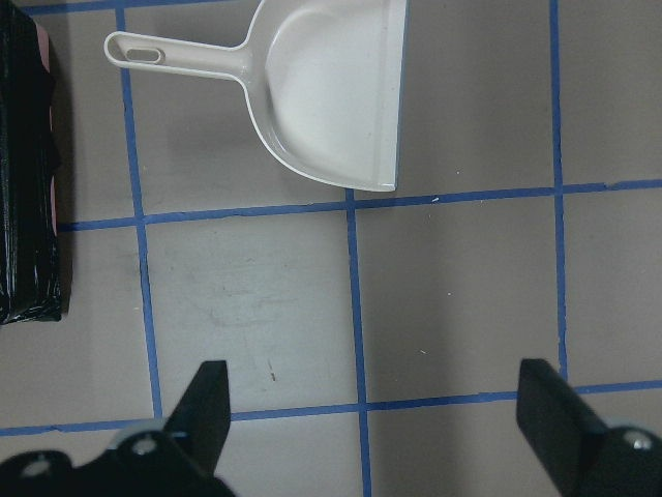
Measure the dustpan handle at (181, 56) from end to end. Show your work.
Actual span: about 13.1 cm
Opposite edges: (105, 47), (250, 65)
Apparent span = sqrt((250 - 105)^2 + (65 - 47)^2) = 146 px
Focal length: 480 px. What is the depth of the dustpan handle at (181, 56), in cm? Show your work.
Depth = focal length * actual span / apparent span = 480 * 13.1 / 146 = 43.1 cm
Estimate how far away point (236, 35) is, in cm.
53.5
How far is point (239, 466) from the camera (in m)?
0.571
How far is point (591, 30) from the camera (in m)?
0.541
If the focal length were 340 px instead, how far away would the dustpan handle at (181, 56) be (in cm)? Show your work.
Depth = focal length * actual span / apparent span = 340 * 13.1 / 146 = 30.5 cm
